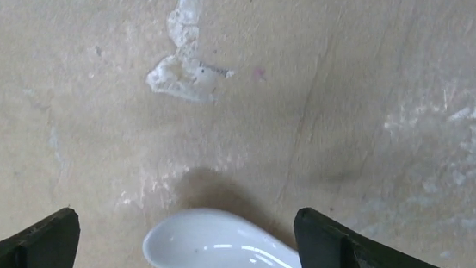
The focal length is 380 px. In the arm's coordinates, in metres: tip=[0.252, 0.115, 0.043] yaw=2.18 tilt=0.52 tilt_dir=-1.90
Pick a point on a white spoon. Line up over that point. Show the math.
White spoon: at (205, 244)
Where the gripper would land: (209, 178)
Offset right in the picture ~ 0.001 m
Offset up in the picture ~ -0.031 m
Picture right, in the arm's axes = (cos(yaw), sin(yaw)) = (cos(2.18), sin(2.18)) = (-0.572, 0.820)
Picture up, in the arm's axes = (-sin(yaw), cos(yaw)) = (-0.820, -0.572)
Move = offset right * picture right + offset up * picture up = 0.001 * (-0.572, 0.820) + (-0.031) * (-0.820, -0.572) = (0.025, 0.019) m
New position = tip + move = (0.252, 0.115) + (0.025, 0.019) = (0.277, 0.134) m
Distance to move = sqrt(0.025**2 + 0.019**2) = 0.031 m
Lined up to begin with (within 0.02 m)? 0.031 >= 0.02, so no
